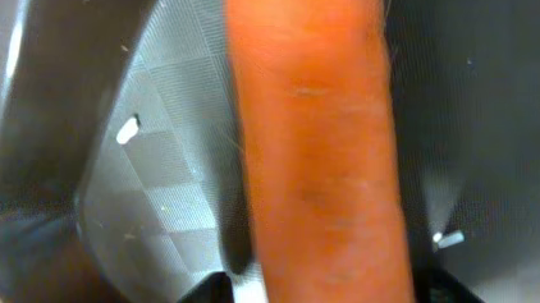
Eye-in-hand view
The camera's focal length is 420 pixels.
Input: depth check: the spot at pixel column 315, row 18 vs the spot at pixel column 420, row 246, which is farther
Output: spot at pixel column 420, row 246
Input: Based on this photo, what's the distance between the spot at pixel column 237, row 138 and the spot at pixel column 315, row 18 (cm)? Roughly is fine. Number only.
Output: 3
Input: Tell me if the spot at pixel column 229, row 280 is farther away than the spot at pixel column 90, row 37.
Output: yep
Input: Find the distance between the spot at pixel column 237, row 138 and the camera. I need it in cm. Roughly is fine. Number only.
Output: 8
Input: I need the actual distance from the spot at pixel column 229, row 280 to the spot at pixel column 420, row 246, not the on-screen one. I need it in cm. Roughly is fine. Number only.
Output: 4
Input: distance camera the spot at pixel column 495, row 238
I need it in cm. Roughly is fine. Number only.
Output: 8
